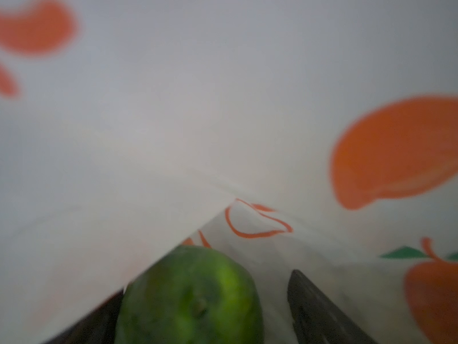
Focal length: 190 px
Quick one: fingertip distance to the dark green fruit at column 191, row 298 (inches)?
I'd put it at 0.9 in.

